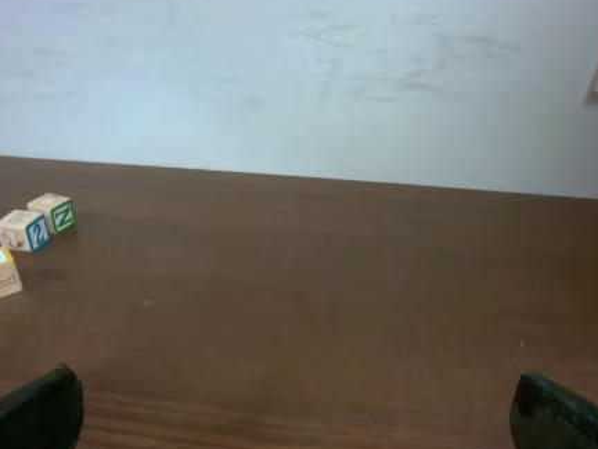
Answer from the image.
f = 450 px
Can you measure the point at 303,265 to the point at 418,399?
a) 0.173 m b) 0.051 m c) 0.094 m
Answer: a
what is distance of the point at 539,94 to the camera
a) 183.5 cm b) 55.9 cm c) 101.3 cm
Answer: b
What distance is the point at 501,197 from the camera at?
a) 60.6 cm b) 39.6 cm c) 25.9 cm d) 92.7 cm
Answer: a
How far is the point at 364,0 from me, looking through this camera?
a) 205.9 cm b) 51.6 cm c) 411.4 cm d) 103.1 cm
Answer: b
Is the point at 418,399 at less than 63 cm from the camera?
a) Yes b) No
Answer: a
